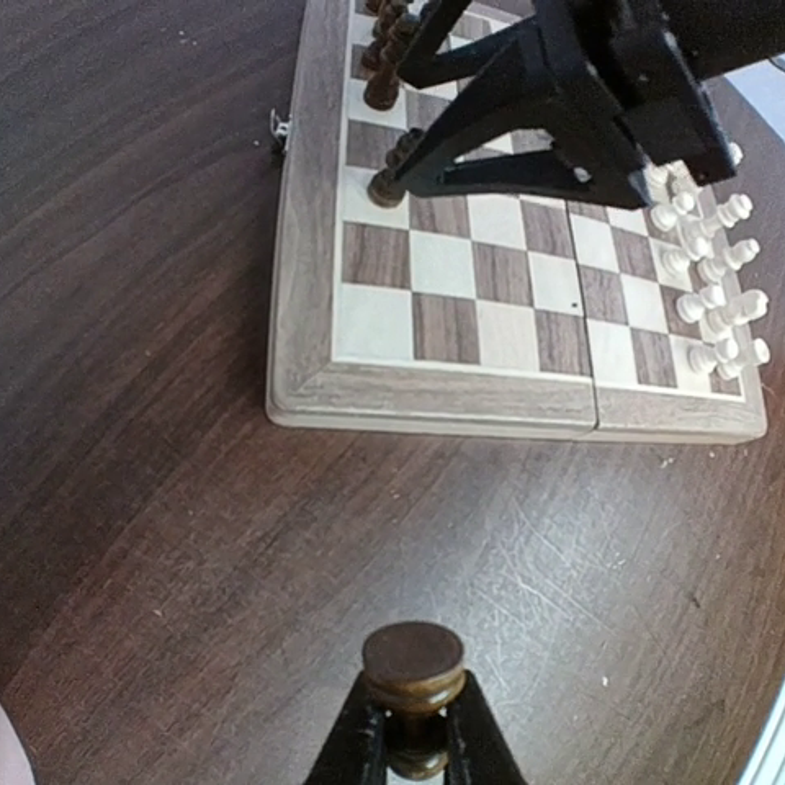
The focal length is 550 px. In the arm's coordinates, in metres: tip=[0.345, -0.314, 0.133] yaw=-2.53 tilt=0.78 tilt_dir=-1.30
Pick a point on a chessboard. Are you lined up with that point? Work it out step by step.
Chessboard: pixel (496, 314)
Going straight down, the gripper lands at: (319, 628)
Gap right in the image ≈ 0.068 m
Gap up in the image ≈ 0.132 m
Image right, in the arm's axes = (cos(yaw), sin(yaw)) = (cos(-2.53), sin(-2.53)) = (-0.819, -0.574)
Image up, in the arm's axes = (-sin(yaw), cos(yaw)) = (0.574, -0.819)
Move = gap right × image right + gap up × image up = 0.068 × (-0.819, -0.574) + 0.132 × (0.574, -0.819) = (0.020, -0.147) m
Goal = tip + move = (0.345, -0.314) + (0.020, -0.147) = (0.365, -0.461) m
Length of the move = √(0.020² + (-0.147)²) = 0.148 m
Lined up (within 0.02 m)? 0.148 ≥ 0.02, so no
